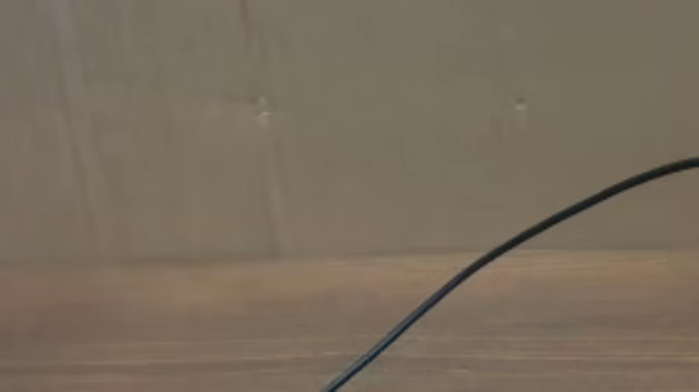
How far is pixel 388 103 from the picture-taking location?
61.3 centimetres

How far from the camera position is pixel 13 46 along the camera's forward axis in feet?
2.131

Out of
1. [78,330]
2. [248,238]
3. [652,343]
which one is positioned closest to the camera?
[652,343]

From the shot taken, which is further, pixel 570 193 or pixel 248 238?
pixel 248 238

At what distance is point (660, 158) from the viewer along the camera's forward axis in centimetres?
58.9

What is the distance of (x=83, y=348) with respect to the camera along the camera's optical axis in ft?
1.798

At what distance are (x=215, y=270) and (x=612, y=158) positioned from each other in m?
0.317

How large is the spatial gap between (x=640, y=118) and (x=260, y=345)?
1.038 ft

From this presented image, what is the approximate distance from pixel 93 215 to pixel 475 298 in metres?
0.321

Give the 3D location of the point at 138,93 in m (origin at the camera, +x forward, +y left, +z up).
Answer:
(0.644, 0.154, 0.075)

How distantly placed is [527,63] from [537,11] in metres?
0.037

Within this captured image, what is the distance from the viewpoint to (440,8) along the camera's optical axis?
0.585 metres

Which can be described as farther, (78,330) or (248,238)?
(248,238)

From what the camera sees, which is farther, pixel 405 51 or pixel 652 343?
pixel 405 51

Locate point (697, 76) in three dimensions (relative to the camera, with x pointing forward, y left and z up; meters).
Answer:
(0.567, -0.252, 0.087)

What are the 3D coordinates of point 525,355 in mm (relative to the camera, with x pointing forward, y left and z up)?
(477, -107, -97)

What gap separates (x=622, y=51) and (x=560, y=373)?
0.816 feet

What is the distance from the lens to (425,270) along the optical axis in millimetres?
606

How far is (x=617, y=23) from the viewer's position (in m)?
0.567

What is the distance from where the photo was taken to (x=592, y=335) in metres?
0.490

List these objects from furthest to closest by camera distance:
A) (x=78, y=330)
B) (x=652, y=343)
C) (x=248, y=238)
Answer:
(x=248, y=238), (x=78, y=330), (x=652, y=343)

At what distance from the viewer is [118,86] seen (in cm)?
64.5

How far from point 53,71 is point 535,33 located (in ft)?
1.176
